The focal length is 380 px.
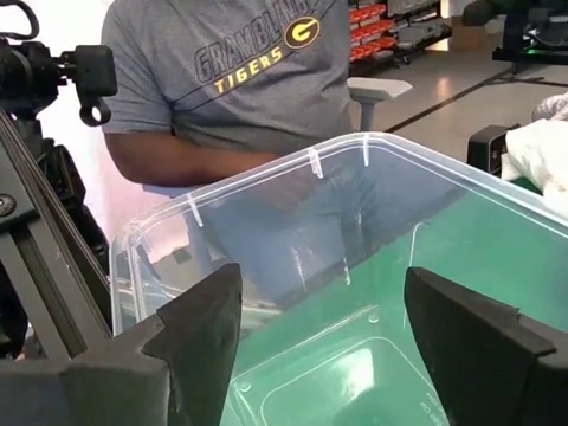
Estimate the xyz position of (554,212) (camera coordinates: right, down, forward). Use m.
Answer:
(0.119, 0.000, 0.166)

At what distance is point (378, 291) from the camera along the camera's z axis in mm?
345

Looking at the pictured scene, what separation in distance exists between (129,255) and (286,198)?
11.5 cm

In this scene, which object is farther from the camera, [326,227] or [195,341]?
[326,227]

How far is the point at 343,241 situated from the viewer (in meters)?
0.320

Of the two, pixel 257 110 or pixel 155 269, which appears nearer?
pixel 155 269

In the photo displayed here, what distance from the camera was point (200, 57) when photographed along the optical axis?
1.793ft

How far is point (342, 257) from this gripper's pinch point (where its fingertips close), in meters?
0.223

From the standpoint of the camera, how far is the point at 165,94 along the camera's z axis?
57.0 cm

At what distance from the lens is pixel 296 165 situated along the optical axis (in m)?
0.270

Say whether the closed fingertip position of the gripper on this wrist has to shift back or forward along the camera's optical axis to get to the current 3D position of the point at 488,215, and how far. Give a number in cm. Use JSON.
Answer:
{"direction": "forward", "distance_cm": 9.5}

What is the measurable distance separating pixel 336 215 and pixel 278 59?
0.353 meters

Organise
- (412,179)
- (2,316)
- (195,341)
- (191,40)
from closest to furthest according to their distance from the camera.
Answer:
(195,341)
(2,316)
(412,179)
(191,40)

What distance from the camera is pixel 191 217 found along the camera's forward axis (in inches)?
10.03

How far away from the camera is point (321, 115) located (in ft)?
2.029

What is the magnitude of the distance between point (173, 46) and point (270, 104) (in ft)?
0.524

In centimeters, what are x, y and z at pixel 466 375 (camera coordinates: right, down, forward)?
(3.7, 3.3, 7.6)

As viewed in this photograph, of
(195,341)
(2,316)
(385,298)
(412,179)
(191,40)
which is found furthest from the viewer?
(191,40)

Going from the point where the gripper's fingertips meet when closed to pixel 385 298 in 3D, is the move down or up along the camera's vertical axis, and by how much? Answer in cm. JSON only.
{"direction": "down", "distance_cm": 5.8}

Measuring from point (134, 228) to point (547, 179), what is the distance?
1.179ft

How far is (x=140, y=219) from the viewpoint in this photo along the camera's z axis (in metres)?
0.244

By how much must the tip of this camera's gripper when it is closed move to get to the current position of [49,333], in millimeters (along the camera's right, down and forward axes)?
(-105, 29, 42)

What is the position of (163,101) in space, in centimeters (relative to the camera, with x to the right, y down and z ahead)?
(-18.3, -17.1, 58.1)

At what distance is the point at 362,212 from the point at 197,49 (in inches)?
15.02

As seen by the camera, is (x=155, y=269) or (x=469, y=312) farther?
(x=155, y=269)

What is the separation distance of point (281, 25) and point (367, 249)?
0.390 m

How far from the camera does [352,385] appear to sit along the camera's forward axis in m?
0.302
